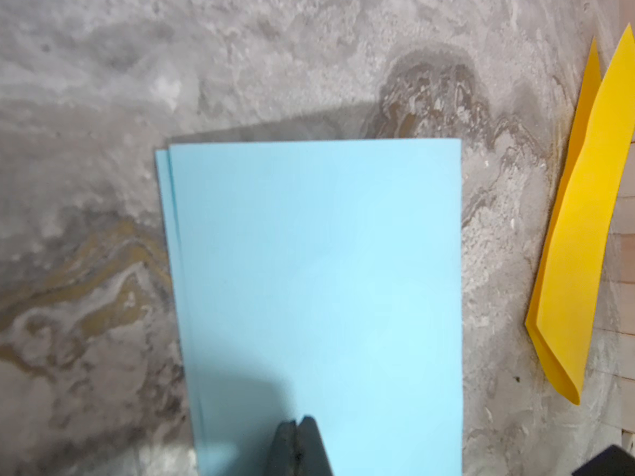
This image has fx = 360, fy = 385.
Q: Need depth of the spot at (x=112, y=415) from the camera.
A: 6.9 centimetres
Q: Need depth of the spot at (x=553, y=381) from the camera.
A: 26.1 centimetres
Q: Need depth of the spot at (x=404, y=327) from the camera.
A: 12.0 centimetres
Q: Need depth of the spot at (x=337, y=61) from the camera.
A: 11.0 centimetres
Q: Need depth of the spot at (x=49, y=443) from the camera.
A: 6.2 centimetres
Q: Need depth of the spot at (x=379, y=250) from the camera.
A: 11.0 centimetres
